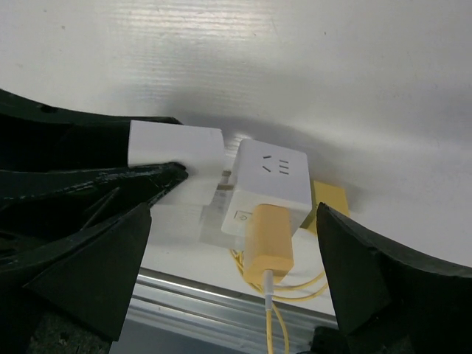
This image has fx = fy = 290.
> Which way should I push the yellow plug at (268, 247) to get it closer to the white cube socket adapter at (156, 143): left or right, from the camera's view?
Options: left | right
left
> If the aim is to nudge the white cube socket adapter so it ends up nearer the yellow plug, should the gripper contact the white cube socket adapter on its right or left side from the camera's perspective?
Options: right | left
left
> Sorting the white cube socket adapter and the yellow plug by pixel row counted from the top, largest first, which ends up first in the list: the white cube socket adapter or the yellow plug?
Options: the white cube socket adapter | the yellow plug
the yellow plug
